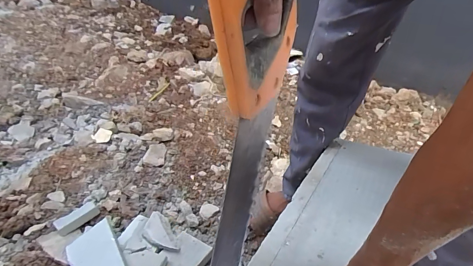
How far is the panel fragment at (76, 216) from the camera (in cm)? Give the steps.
Edge pixels: (56, 230), (97, 206)
Real size ≈ 12.2 cm
Size in pixels = √((97 − 56)² + (230 − 206)²) = 48 px
Focal length ≈ 300 px
Depth = focal length × real size ÷ size in pixels = 300 × 12.2 ÷ 48 = 76.2 cm
